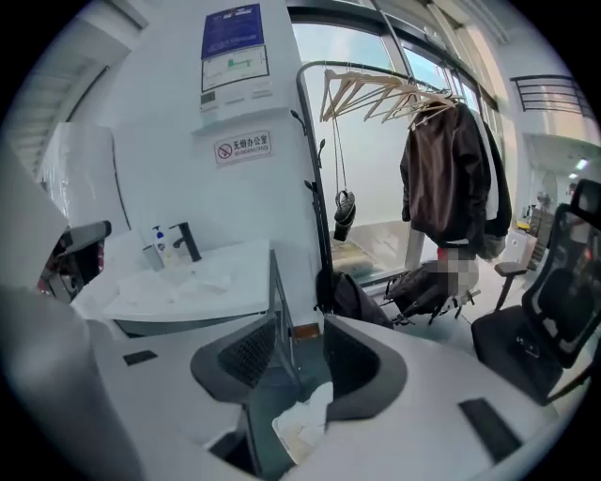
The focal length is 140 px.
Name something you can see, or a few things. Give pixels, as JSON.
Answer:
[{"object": "dark jacket", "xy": [451, 178]}, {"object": "basket", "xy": [310, 413]}]

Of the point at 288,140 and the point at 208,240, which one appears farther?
the point at 208,240

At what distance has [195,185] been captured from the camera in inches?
21.28

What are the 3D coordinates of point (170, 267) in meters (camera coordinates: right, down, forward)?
(-0.623, 0.114, 0.528)

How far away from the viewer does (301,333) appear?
0.880 metres

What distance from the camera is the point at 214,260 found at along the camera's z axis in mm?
545

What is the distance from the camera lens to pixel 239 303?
29.6 centimetres

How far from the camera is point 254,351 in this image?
80mm

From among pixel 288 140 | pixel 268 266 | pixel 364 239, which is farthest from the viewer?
pixel 364 239

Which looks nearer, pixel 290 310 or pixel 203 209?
pixel 203 209

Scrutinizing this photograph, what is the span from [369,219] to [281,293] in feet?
2.713

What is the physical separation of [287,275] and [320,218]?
0.357m

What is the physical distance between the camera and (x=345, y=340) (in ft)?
0.257

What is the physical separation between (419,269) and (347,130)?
3.226 ft

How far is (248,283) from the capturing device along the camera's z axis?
37.1 cm

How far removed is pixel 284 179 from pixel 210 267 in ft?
1.546

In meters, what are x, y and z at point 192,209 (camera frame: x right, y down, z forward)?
(-0.520, -0.164, 0.574)

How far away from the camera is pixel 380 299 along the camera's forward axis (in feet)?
3.490
